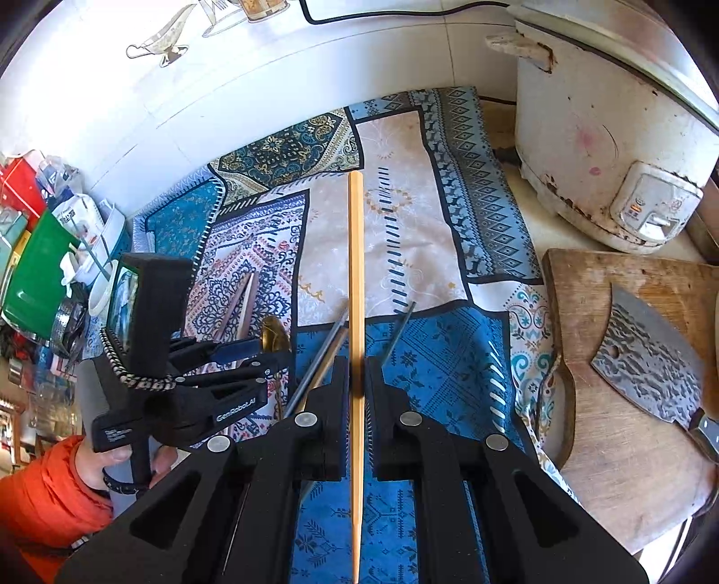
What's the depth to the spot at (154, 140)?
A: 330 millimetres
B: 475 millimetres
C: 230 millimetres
A
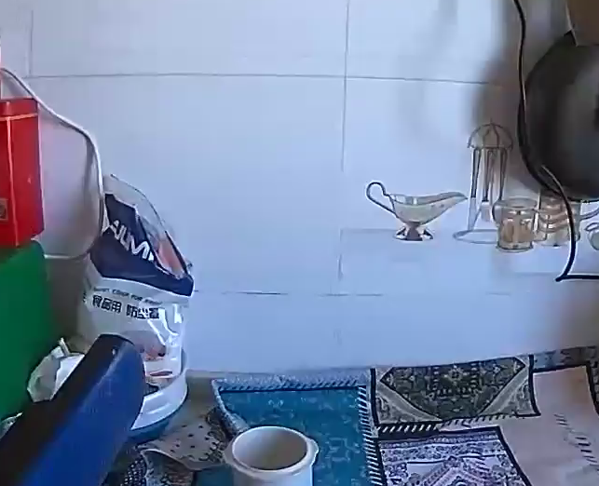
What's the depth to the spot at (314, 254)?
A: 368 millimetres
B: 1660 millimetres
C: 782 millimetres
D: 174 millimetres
C
